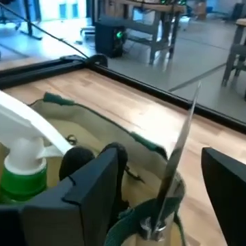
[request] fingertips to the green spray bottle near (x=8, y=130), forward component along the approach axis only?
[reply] 3.6 centimeters
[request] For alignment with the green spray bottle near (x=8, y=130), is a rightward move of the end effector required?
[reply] no
